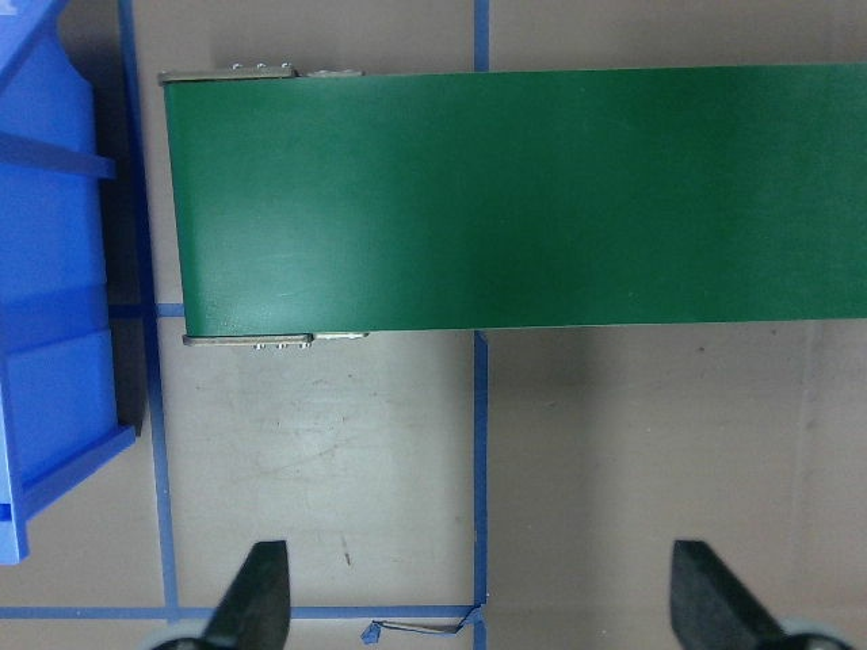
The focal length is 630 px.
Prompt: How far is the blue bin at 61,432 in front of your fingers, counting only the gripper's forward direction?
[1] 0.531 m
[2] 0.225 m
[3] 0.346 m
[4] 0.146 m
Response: 2

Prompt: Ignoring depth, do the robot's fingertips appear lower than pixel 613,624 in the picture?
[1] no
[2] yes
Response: 1

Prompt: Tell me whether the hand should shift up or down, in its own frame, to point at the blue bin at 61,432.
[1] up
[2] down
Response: 2

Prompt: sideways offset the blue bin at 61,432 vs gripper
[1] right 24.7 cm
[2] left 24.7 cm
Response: 2

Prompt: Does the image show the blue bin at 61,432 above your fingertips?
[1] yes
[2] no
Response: 1

